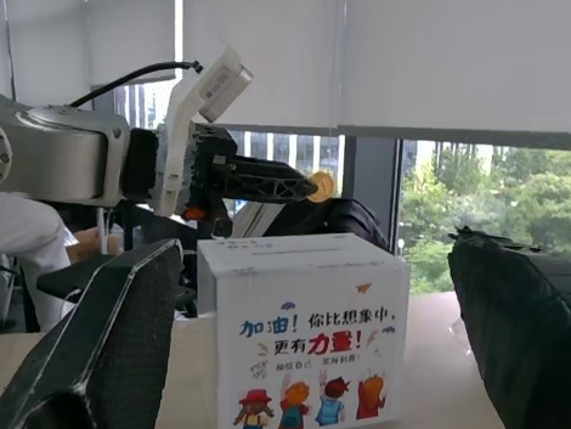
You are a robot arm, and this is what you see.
Determine whether the surface at x=395, y=360 is located at a distance greater than 40 inches from the camera. True or false?
false
From this vantage point, how far off is the surface at x=75, y=167 in inches?
11.2 inches
i need the depth for the surface at x=457, y=34
I need it in inches.
32.4 inches
I want to know how far the surface at x=289, y=291 is from the camera. I need it in inches.
14.8 inches
So how far away from us is the surface at x=133, y=323 in this picture in inches?
2.8 inches
Is the surface at x=237, y=86 more distant from the camera than 20 inches? True or false?
false
